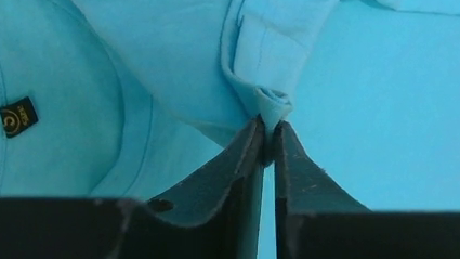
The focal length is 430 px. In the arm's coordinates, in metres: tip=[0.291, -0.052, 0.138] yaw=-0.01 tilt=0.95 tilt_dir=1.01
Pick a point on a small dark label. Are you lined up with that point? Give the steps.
Small dark label: at (17, 115)
Spot straight below the gripper: (155, 88)
Error right in the picture ≈ -0.071 m
Error up in the picture ≈ -0.007 m
Picture right, in the arm's axes = (cos(yaw), sin(yaw)) = (cos(-0.01), sin(-0.01)) = (1.000, -0.010)
Picture up, in the arm's axes = (-sin(yaw), cos(yaw)) = (0.010, 1.000)
Move = error right × picture right + error up × picture up = -0.071 × (1.000, -0.010) + (-0.007) × (0.010, 1.000) = (-0.071, -0.006) m
Goal = tip + move = (0.291, -0.052) + (-0.071, -0.006) = (0.220, -0.058) m
Length of the move = √((-0.071)² + (-0.006)²) = 0.071 m
Lined up (within 0.02 m)? 0.071 ≥ 0.02, so no
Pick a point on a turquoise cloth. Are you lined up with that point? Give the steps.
Turquoise cloth: at (161, 5)
Spot straight below the gripper: (155, 88)
Error right in the picture ≈ -0.005 m
Error up in the picture ≈ 0.047 m
Picture right, in the arm's axes = (cos(yaw), sin(yaw)) = (cos(-0.01), sin(-0.01)) = (1.000, -0.010)
Picture up, in the arm's axes = (-sin(yaw), cos(yaw)) = (0.010, 1.000)
Move = error right × picture right + error up × picture up = -0.005 × (1.000, -0.010) + 0.047 × (0.010, 1.000) = (-0.005, 0.047) m
Goal = tip + move = (0.291, -0.052) + (-0.005, 0.047) = (0.286, -0.005) m
Length of the move = √((-0.005)² + 0.047²) = 0.047 m
Lined up (within 0.02 m)? 0.047 ≥ 0.02, so no
